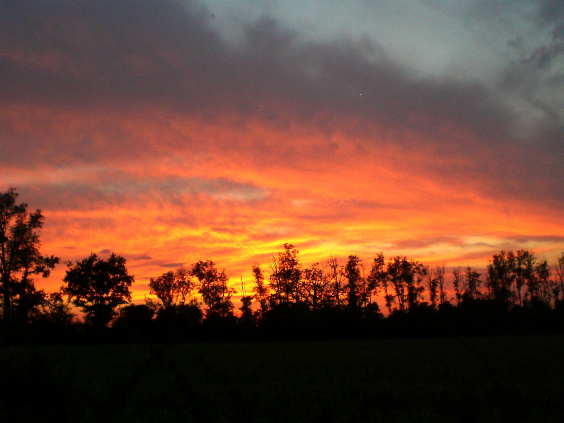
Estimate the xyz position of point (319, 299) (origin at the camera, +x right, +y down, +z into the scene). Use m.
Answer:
(5.26, 12.34, 67.86)

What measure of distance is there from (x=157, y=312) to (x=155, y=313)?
90.4 inches

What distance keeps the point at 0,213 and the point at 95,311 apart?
26.0 meters

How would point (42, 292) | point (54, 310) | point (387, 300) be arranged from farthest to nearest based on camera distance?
point (387, 300), point (42, 292), point (54, 310)

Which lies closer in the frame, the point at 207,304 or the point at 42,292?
the point at 42,292

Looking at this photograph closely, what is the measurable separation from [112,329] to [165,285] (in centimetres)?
2682

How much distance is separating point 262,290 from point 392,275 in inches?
824

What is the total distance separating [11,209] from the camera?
40.8 m

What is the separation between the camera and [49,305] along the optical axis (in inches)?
901

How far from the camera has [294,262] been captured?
227ft

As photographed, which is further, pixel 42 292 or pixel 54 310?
pixel 42 292

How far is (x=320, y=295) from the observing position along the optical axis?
68.0m

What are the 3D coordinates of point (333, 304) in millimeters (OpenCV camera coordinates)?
(7095, 12816, 67253)

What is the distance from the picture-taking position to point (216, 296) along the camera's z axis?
2874 inches

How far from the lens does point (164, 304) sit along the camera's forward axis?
2392 inches

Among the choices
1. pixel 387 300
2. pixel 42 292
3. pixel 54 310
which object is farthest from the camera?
pixel 387 300

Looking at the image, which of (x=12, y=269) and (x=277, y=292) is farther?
(x=277, y=292)

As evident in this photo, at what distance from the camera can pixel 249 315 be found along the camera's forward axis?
60231 millimetres

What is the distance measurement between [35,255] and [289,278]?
3555 cm

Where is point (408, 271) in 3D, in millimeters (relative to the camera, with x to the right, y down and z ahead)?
(20184, 9610, 77383)

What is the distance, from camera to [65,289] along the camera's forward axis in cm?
6243

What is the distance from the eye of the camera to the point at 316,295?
223ft

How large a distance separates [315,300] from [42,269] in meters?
37.4
